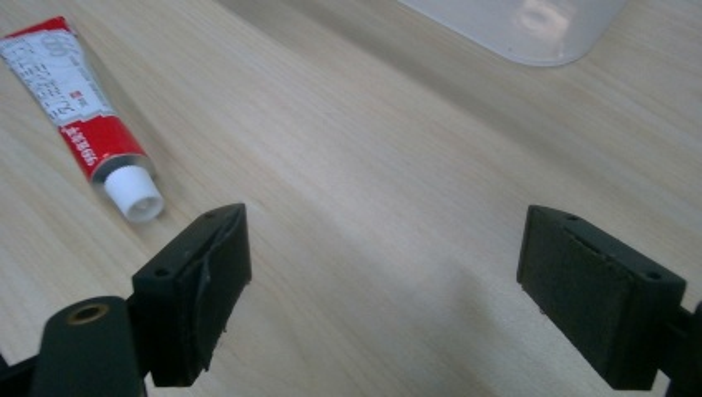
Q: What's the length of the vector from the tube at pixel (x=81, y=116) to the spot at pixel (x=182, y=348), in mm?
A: 114 millimetres
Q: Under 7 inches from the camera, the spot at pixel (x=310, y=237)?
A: Yes
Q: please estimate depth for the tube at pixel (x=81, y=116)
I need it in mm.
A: 133 millimetres
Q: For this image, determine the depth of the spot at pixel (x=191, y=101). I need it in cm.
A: 16.0 centimetres
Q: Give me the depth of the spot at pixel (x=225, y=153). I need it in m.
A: 0.148 metres
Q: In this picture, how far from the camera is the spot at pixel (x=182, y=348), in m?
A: 0.064 metres
